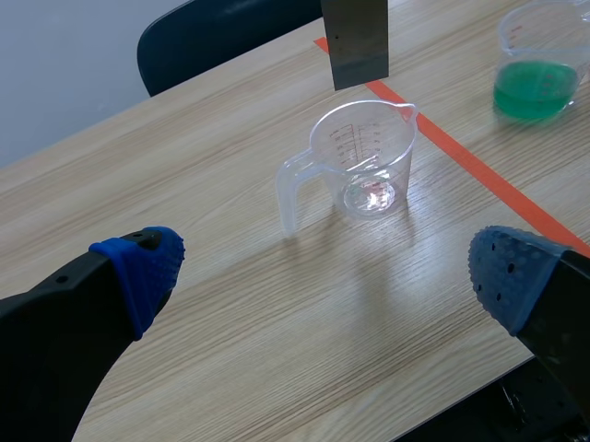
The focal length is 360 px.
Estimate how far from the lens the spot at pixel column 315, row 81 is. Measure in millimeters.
524 mm from the camera.
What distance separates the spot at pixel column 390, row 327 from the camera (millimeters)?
296 mm, roughly.
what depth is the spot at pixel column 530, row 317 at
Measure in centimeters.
8.8 cm, roughly.
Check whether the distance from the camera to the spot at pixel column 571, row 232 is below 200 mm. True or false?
false
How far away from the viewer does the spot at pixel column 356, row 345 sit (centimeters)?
Approximately 29.4 cm.
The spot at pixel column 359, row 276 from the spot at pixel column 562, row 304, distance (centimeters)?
Looks like 25.1 cm.
